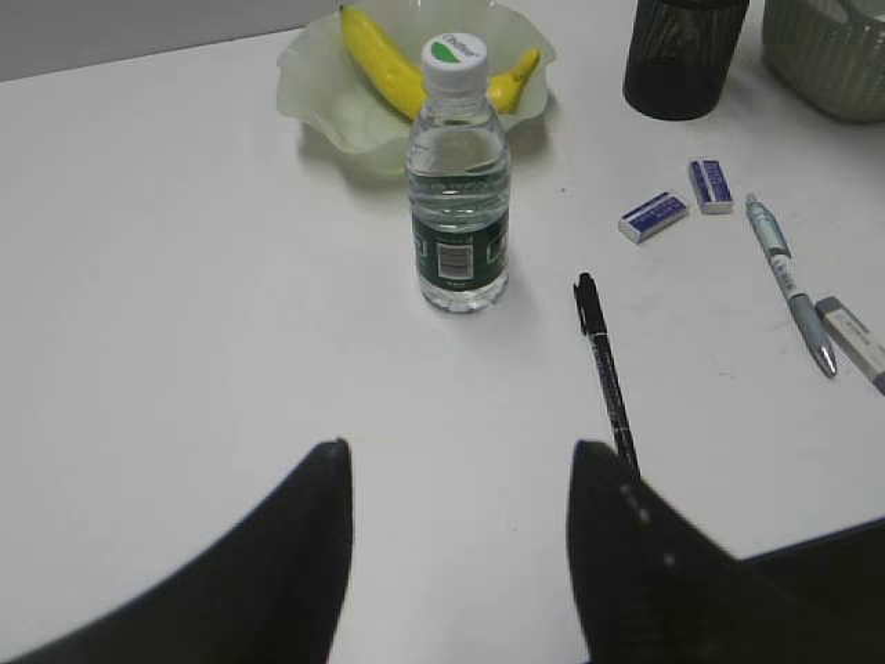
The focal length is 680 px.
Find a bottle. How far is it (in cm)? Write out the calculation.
Pixel: (459, 155)
Opposite edges: (408, 172), (509, 172)
Size in pixels = 509 - 408 = 101 px
True size ~ 5.4 cm
Depth = focal length * true size / size in pixels = 680 * 5.4 / 101 = 36.4 cm
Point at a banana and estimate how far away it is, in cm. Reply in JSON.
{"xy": [392, 72], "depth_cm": 54.6}
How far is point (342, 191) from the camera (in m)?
0.516
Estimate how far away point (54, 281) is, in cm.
47.4
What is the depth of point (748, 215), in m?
0.478
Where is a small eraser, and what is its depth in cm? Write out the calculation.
Pixel: (665, 208)
Opposite edges: (623, 233), (682, 199)
Size in pixels = sqrt((682 - 623)**2 + (233 - 199)**2) = 68 px
True size ~ 4.7 cm
Depth = focal length * true size / size in pixels = 680 * 4.7 / 68 = 47.0 cm
